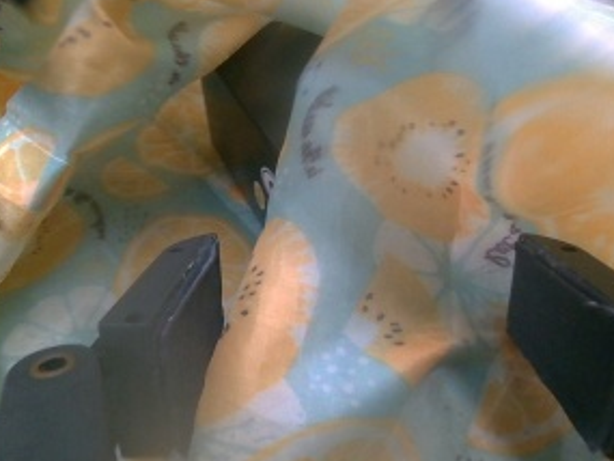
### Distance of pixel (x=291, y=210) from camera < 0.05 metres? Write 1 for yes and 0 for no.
0

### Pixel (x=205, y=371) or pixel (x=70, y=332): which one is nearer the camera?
pixel (x=205, y=371)

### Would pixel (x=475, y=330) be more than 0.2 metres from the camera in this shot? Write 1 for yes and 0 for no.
0

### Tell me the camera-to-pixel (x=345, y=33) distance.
0.143 metres

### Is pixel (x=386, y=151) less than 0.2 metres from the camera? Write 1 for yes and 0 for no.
1

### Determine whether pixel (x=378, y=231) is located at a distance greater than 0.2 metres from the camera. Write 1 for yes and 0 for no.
0

